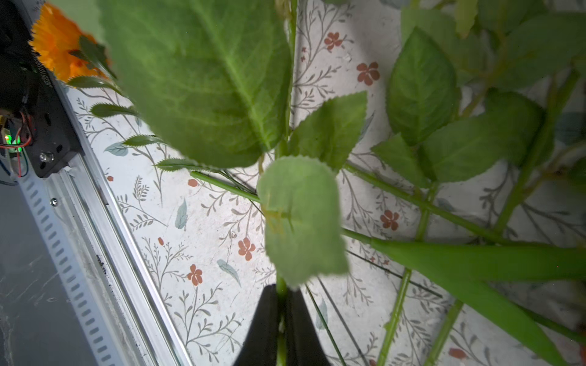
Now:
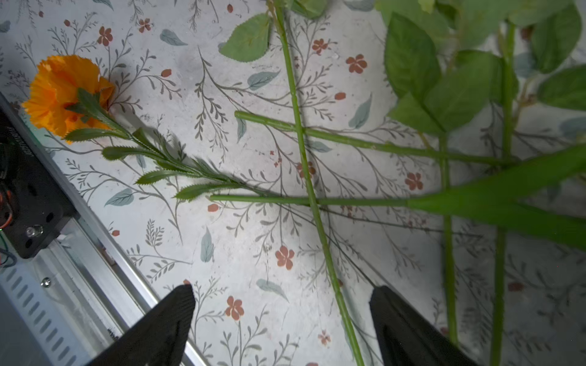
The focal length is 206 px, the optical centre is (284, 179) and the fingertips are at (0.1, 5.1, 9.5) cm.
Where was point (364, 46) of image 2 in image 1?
[382, 54]
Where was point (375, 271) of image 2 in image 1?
[324, 290]
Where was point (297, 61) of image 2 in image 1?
[304, 53]
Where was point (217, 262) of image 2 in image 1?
[188, 232]
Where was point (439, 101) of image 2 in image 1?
[442, 146]
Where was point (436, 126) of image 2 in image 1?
[423, 176]
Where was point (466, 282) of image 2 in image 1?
[408, 331]
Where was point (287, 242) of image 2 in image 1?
[251, 236]
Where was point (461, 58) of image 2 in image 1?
[493, 99]
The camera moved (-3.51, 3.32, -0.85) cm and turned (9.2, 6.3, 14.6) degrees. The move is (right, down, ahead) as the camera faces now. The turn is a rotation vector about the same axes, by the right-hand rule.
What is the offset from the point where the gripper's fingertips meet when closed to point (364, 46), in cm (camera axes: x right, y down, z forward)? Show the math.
Match in image 1: (382, 54)
Lens distortion: small
Corrected for the turn = (382, 54) rotated by (-9.2, -6.3, -14.6) degrees = (323, 84)
Disparity in x = 323 − 364 = -41 px
Pixels from centre = 323 − 284 = 39 px
Depth = (focal length × move right − pixels from centre × move ahead) ÷ disparity = (206 × (-3.51) − 39 × (-0.85)) ÷ (-41) = (-723.06 − (-33.15)) ÷ (-41) = -689.91 ÷ (-41) = 16.8 cm
Right of the camera ≈ 6.6 cm
Down from the camera ≈ -10.1 cm
Offset = (right, down, depth) − fingertips = (6.6, -10.1, 16.8) − (0.1, 5.1, 9.5) = (6.5, -15.2, 7.3) cm
Would the fingertips close on that exact spot? no
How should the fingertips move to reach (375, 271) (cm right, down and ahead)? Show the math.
Match in image 1: (324, 290)
Lens distortion: small
Corrected for the turn = (324, 290) rotated by (-9.2, -6.3, -14.6) degrees = (337, 321)
Disparity in y = 321 − 271 = 50 px
Pixels from centre = 321 − 179 = 142 px
Depth = (focal length × move down − pixels from centre × move ahead) ÷ disparity = (206 × 3.32 − 142 × (-0.85)) ÷ 50 = (683.92 − (-120.7)) ÷ 50 = 804.62 ÷ 50 = 16.1 cm
Right of the camera ≈ 7.2 cm
Down from the camera ≈ 6.8 cm
Offset = (right, down, depth) − fingertips = (7.2, 6.8, 16.1) − (0.1, 5.1, 9.5) = (7.1, 1.7, 6.6) cm
Would the fingertips close on that exact spot? no
